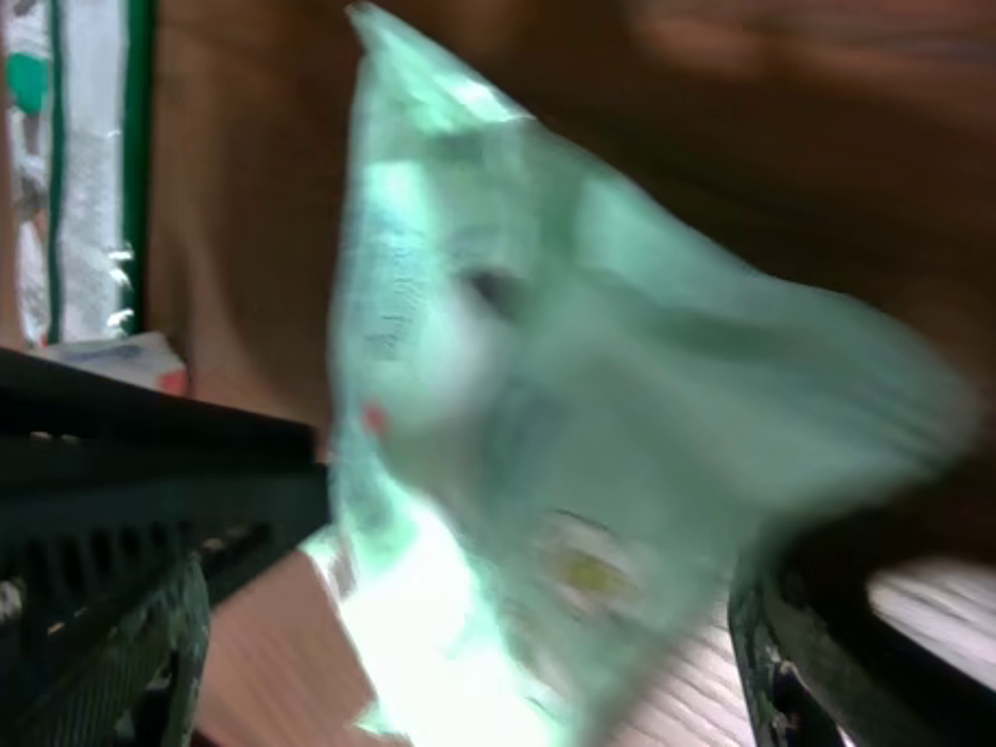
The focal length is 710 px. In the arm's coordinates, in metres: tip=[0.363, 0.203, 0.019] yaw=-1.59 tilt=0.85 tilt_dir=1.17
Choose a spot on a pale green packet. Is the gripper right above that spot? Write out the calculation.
Pale green packet: at (626, 402)
Going straight down, the gripper lands at: (544, 570)
Gap right in the image ≈ 0.010 m
Gap up in the image ≈ 0.027 m
Image right, in the arm's axes = (cos(yaw), sin(yaw)) = (cos(-1.59), sin(-1.59)) = (-0.019, -1.000)
Image up, in the arm's axes = (-sin(yaw), cos(yaw)) = (1.000, -0.019)
Move = gap right × image right + gap up × image up = 0.010 × (-0.019, -1.000) + 0.027 × (1.000, -0.019) = (0.027, -0.011) m
New position = tip + move = (0.363, 0.203) + (0.027, -0.011) = (0.390, 0.192) m
Length of the move = √(0.027² + (-0.011)²) = 0.029 m
Lined up (within 0.02 m)? 0.029 ≥ 0.02, so no
